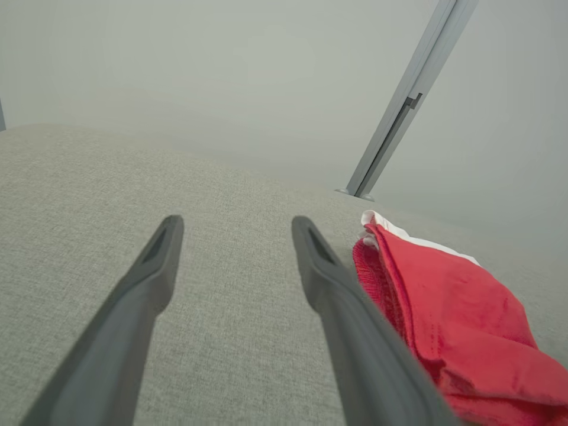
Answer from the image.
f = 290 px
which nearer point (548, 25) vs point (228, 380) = Point (228, 380)
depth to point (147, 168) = 36 cm
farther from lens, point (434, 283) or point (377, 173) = Point (377, 173)
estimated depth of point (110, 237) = 24 cm
